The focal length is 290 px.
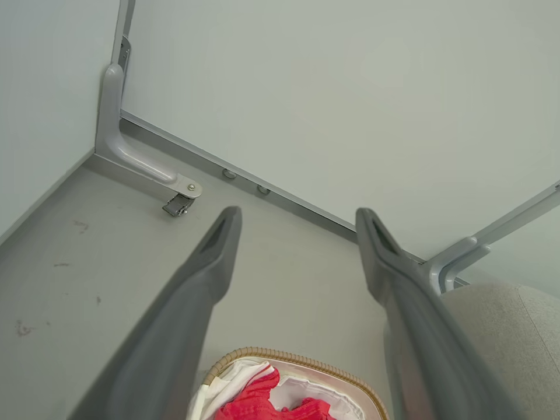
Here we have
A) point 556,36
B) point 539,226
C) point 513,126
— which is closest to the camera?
point 556,36

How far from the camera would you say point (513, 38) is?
0.43 m

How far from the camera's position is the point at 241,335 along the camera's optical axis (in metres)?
0.54

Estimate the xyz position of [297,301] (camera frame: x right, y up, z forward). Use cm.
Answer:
(4.1, -20.6, 64.6)

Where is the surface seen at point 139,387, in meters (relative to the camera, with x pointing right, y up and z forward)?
(-0.026, -0.033, 0.054)

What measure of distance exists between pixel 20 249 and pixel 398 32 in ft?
2.30

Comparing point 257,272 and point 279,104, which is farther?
point 257,272

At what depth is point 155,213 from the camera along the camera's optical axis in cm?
60.4

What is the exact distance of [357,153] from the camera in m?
0.62

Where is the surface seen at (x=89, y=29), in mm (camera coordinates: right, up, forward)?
(-231, 219, 336)

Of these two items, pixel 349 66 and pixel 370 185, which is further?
pixel 370 185

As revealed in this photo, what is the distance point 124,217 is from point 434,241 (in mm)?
789

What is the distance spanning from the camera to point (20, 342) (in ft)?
1.27

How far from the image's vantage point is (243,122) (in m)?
0.60

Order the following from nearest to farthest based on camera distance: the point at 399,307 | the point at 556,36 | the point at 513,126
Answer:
the point at 399,307 < the point at 556,36 < the point at 513,126

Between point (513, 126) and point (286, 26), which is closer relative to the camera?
point (286, 26)

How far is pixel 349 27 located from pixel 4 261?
2.146 ft

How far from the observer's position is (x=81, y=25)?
32.0cm

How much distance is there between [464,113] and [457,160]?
116mm

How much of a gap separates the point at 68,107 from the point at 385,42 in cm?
49.3

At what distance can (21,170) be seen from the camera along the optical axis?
349 millimetres

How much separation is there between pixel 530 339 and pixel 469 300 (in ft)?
0.38

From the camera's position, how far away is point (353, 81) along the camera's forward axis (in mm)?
516
